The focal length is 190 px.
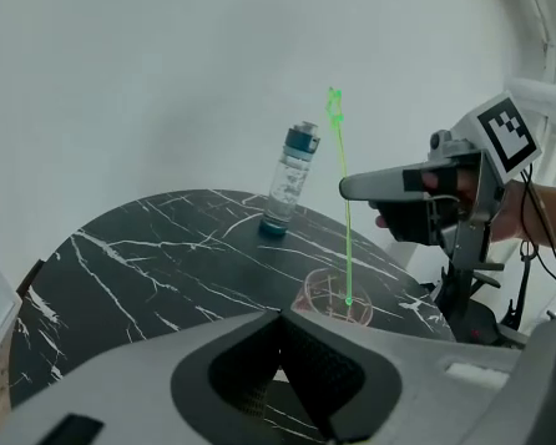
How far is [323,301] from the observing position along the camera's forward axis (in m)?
0.276

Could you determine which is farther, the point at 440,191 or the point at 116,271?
the point at 116,271

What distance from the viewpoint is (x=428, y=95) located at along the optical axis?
666 mm

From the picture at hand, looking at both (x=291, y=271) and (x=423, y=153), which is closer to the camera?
(x=291, y=271)

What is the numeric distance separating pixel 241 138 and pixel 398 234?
590 millimetres

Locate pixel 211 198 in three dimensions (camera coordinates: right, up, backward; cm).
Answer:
(-19.0, 6.7, -51.7)

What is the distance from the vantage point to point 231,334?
0.076 meters

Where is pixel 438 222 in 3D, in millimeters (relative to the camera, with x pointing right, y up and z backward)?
(159, -1, -154)

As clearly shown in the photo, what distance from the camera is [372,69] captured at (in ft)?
1.889

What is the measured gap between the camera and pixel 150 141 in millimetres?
532

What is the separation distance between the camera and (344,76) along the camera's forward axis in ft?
1.902

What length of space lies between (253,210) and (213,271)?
0.882 feet

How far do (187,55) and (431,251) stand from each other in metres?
1.978

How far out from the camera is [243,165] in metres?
0.668

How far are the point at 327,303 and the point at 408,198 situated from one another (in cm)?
20.0

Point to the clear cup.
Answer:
[317,291]

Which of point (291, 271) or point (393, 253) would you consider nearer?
point (291, 271)

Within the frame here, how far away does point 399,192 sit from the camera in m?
0.146
